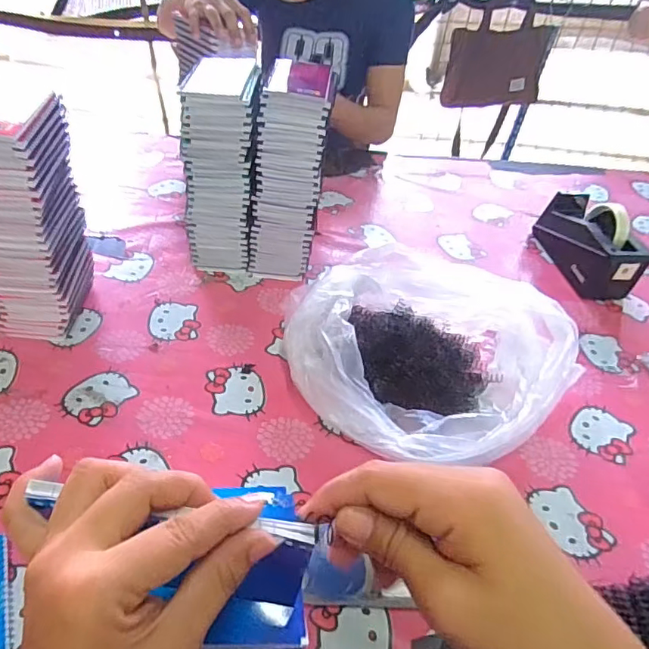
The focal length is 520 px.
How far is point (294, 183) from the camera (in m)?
0.750
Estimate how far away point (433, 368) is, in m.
0.625
